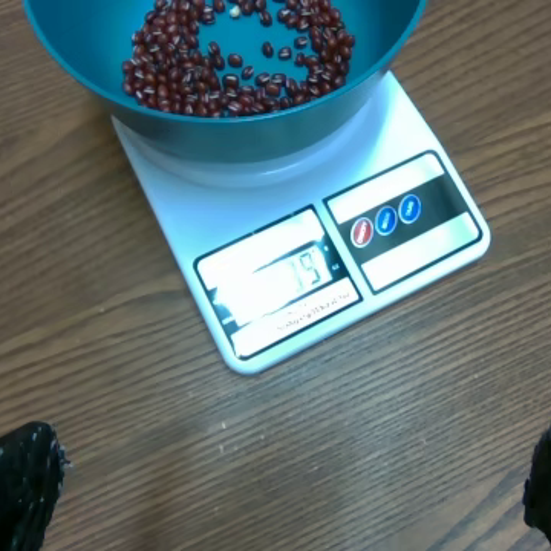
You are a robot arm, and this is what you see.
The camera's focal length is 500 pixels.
how much further forward from the gripper tips to the blue bowl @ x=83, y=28
(A) 258 mm (B) 375 mm (C) 177 mm (D) 546 mm
Answer:
C
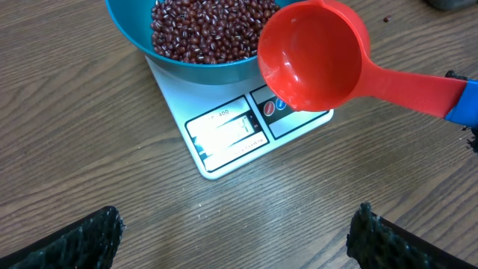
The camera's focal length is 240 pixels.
how much further forward from the gripper tips to the red scoop
(A) 175 mm (B) 49 mm (C) 92 mm (D) 26 mm
Answer:
C
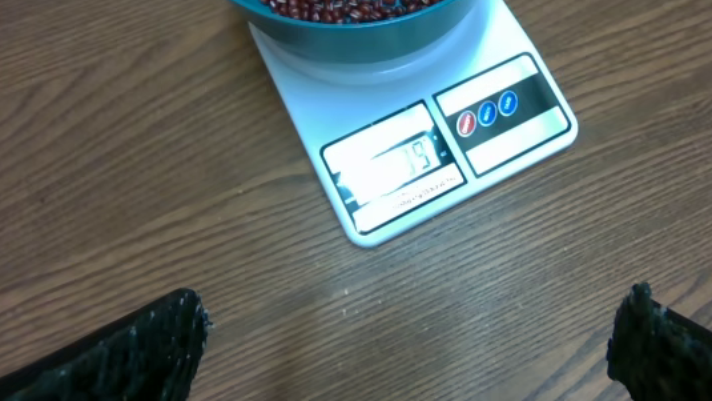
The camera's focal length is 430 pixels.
how much further forward from the gripper tips to the white scale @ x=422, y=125
(A) 79 mm (B) 164 mm
Answer:
B
